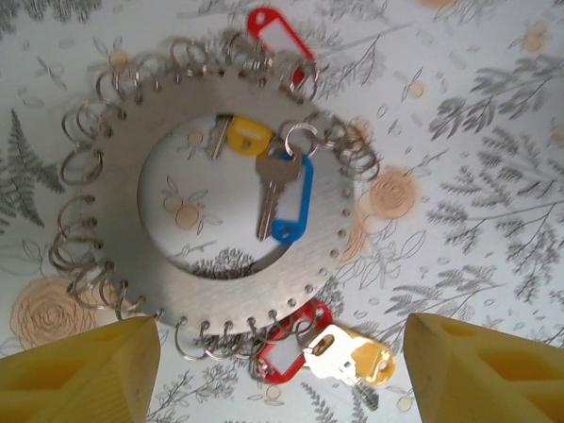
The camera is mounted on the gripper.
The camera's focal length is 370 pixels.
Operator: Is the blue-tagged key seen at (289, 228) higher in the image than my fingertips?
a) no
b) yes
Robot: b
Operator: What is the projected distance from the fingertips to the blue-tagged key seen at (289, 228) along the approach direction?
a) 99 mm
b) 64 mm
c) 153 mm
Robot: a
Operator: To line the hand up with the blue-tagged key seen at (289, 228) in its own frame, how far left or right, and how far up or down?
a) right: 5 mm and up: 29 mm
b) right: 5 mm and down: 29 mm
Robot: b
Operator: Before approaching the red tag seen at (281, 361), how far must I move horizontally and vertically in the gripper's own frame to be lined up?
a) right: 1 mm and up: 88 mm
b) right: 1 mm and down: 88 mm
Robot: b
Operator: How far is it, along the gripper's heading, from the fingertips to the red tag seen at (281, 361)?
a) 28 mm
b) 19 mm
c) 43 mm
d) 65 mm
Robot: d
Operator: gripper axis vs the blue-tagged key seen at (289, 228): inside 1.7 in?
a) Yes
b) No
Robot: a
